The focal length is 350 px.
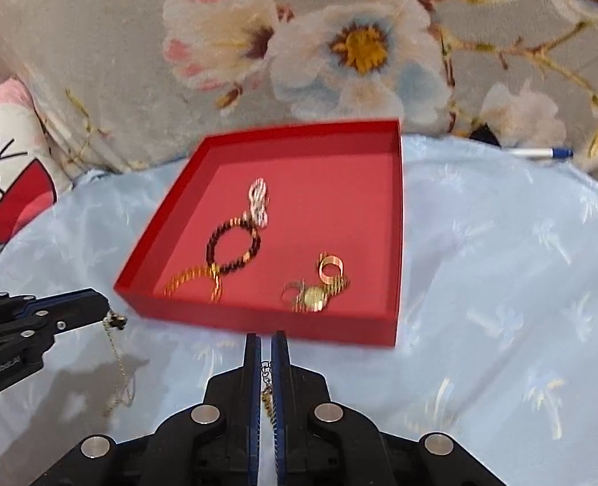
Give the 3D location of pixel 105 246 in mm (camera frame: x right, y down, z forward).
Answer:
(-252, 3, 412)

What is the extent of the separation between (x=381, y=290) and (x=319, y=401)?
0.684 ft

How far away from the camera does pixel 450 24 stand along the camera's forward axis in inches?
12.15

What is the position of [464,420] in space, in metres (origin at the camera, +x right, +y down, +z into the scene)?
(0.111, 0.113, 0.191)

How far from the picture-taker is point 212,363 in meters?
0.26

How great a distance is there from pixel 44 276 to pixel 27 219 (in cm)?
19.8

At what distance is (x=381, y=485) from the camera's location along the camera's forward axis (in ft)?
0.17

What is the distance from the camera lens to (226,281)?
12.73 inches

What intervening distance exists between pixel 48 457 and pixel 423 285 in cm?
34.9

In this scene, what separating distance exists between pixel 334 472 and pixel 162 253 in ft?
1.07

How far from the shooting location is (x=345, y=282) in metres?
0.29

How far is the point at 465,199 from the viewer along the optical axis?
32.7 centimetres

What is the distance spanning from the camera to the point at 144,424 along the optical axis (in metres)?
0.22

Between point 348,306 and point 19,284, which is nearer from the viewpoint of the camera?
point 348,306

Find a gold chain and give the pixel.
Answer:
(267, 401)

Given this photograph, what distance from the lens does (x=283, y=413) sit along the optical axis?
7.7 cm

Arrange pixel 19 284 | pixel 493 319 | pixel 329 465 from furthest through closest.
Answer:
pixel 19 284 > pixel 493 319 > pixel 329 465

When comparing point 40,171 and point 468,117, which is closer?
point 468,117
